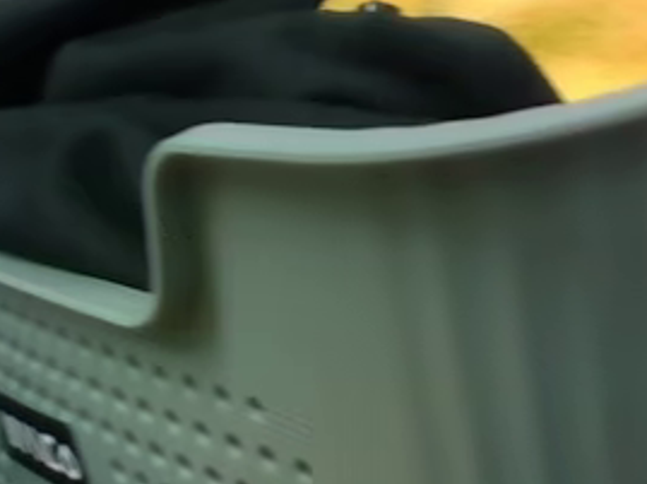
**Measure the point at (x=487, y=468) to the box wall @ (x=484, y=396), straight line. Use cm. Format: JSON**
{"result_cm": 1.4}

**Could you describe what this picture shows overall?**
A close, slightly blurry view shows the side of a grey-green plastic basket with rows of small holes and a dip in its rim. Dark fabric is piled up inside it, and a bright yellow-orange area shows in the upper right corner.

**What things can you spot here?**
A plastic basket, dark fabric, a small dark label with pale lettering

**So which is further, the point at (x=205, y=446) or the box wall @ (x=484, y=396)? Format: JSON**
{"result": "point at (x=205, y=446)"}

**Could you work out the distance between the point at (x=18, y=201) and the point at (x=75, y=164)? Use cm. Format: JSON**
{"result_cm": 1.7}

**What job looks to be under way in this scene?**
Possibly handling laundry in a basket

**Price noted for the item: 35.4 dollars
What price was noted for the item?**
The noted price is 35.4 dollars.

